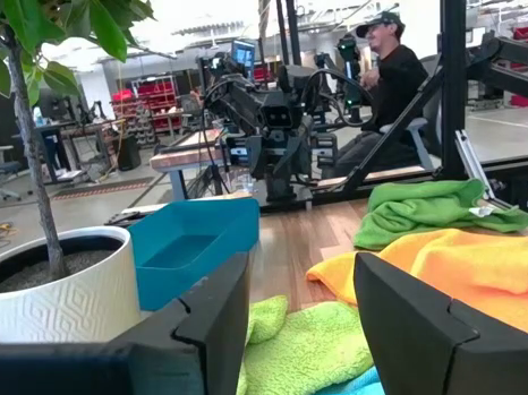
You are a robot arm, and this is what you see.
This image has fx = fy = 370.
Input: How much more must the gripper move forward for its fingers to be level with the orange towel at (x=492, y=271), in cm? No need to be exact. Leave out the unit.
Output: 27
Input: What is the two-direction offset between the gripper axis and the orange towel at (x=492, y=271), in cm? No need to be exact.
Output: 23 right; 15 down
